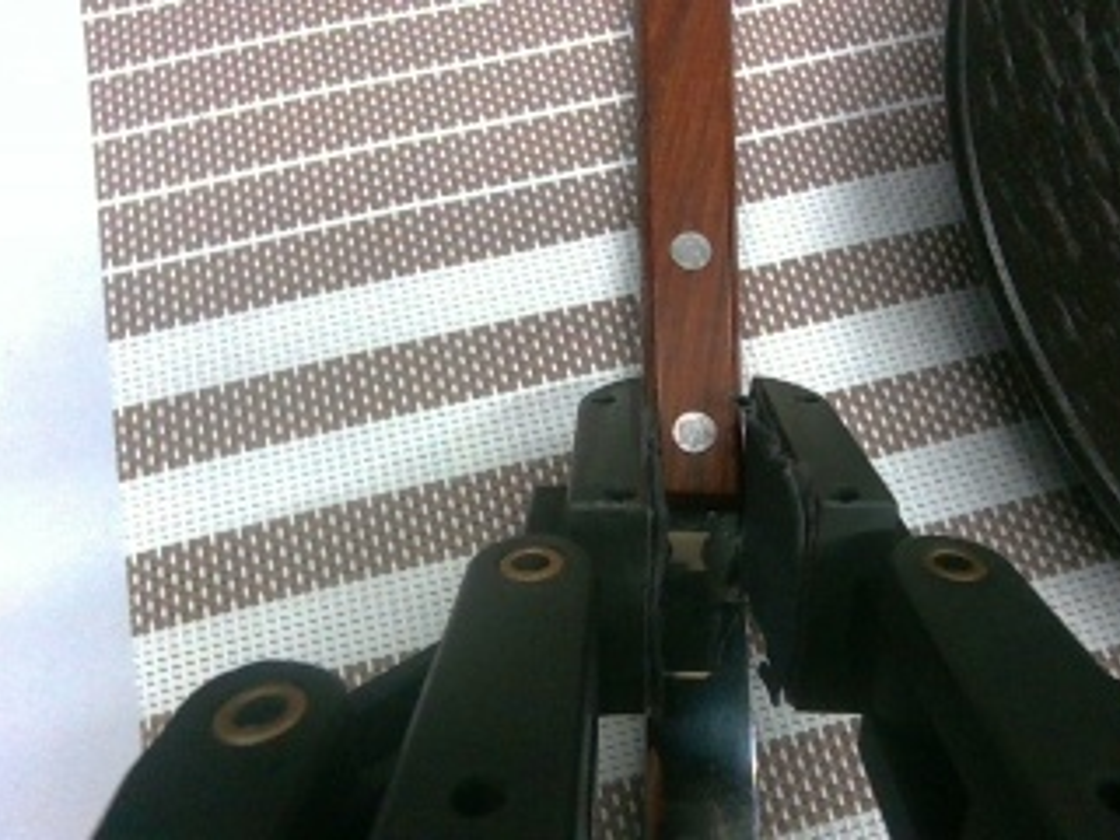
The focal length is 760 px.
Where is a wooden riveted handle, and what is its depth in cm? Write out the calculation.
Pixel: (691, 299)
Edge pixels: (647, 254), (734, 252)
Size in the image = √((734 - 647)² + (254 - 252)²) = 87 px
True size ≈ 1.1 cm
Distance from the camera = focal length · true size / size in the image = 760 · 1.1 / 87 = 9.6 cm
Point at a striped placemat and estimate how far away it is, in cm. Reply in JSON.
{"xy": [365, 166], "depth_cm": 12.6}
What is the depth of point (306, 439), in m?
0.113
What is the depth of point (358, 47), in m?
0.132
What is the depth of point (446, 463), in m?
0.112
